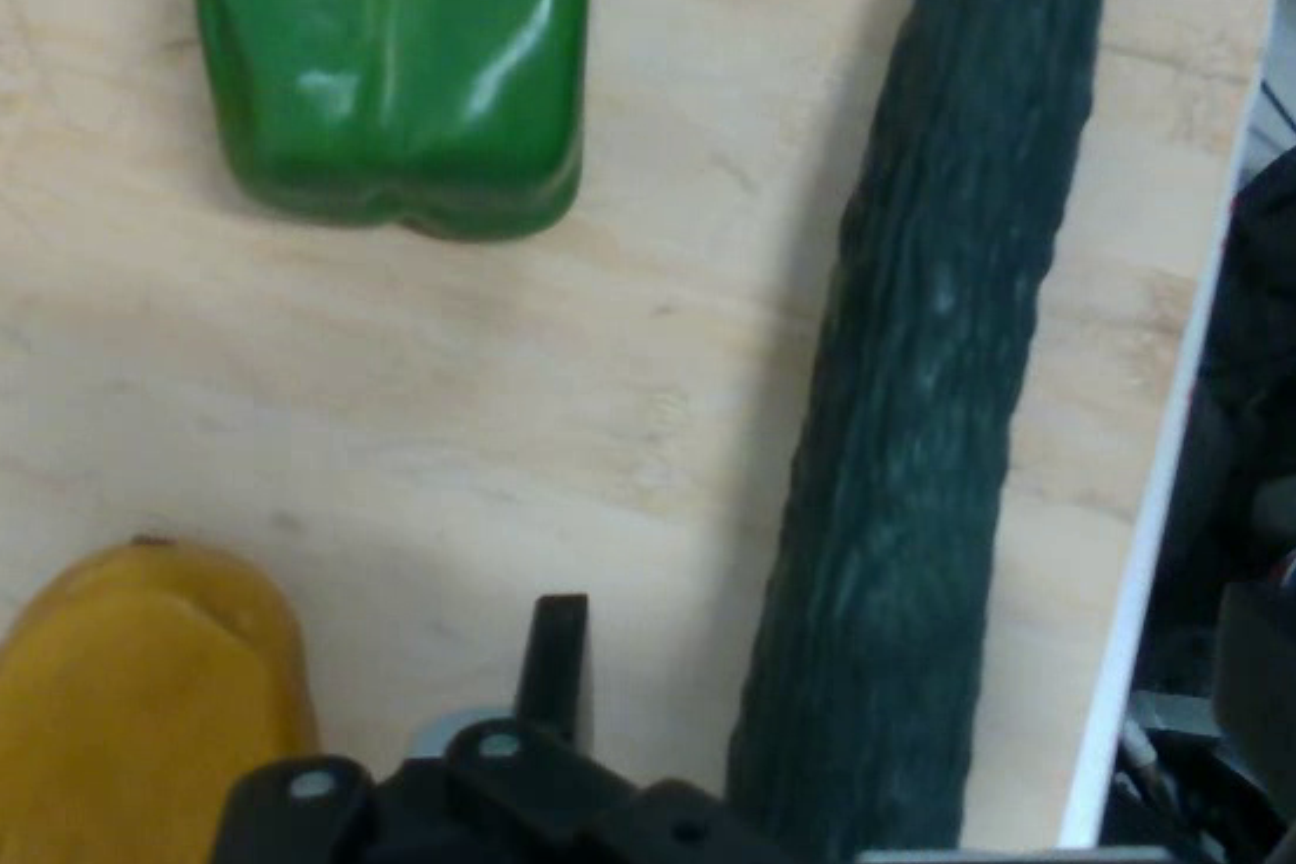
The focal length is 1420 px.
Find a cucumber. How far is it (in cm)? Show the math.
Pixel: (926, 423)
Opposite edges: (815, 355), (1019, 392)
Size in pixels = √((1019 - 815)² + (392 - 355)²) = 207 px
Real size ≈ 3.4 cm
Depth = focal length · real size / size in pixels = 1420 · 3.4 / 207 = 23.3 cm
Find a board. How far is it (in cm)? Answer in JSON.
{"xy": [386, 423], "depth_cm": 25.2}
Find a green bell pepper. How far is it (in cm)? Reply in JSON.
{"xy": [393, 59], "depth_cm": 20.3}
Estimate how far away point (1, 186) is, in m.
0.251
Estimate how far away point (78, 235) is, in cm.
25.1
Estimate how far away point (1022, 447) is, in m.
0.262
